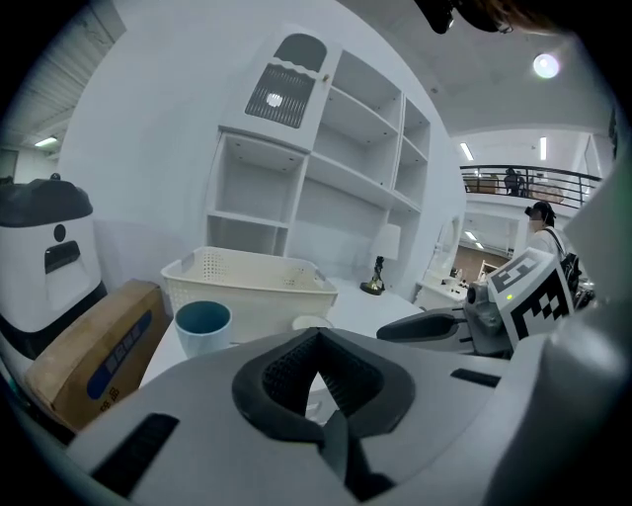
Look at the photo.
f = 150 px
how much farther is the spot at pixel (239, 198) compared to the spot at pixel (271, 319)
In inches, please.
That's about 12.6 inches.
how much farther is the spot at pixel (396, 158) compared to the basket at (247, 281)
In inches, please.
That's about 4.5 inches.
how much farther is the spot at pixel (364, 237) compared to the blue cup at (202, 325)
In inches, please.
That's about 28.8 inches.
